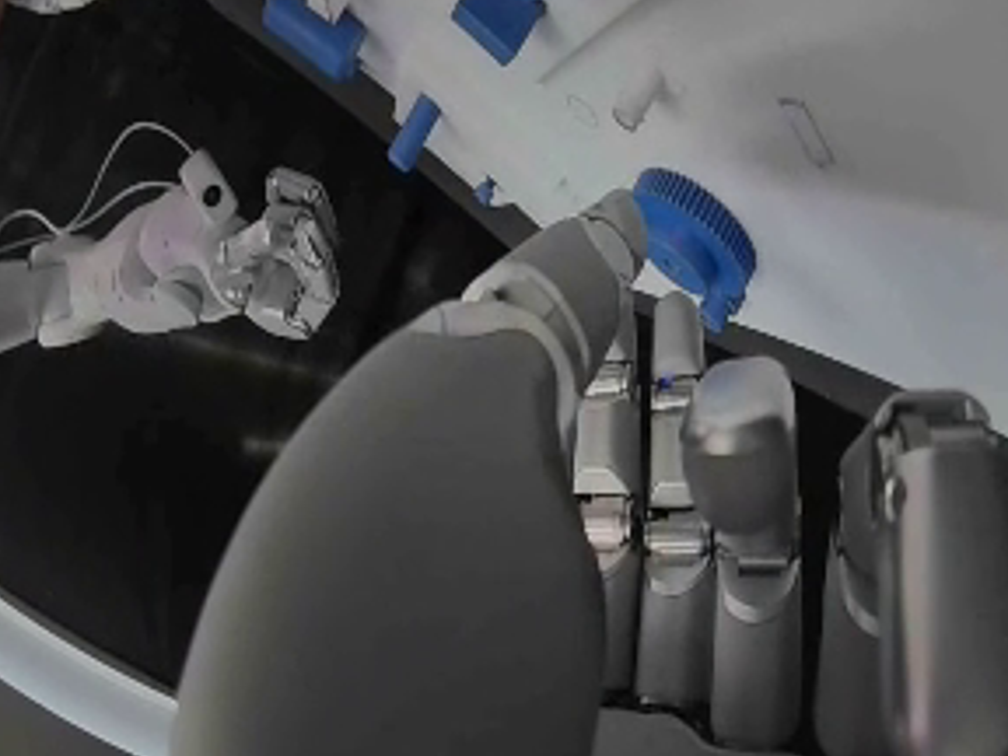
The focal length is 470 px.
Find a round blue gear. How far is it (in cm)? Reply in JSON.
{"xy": [698, 236], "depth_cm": 17.4}
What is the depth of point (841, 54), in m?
0.076
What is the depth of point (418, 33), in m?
0.204
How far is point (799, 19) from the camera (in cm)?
7.7
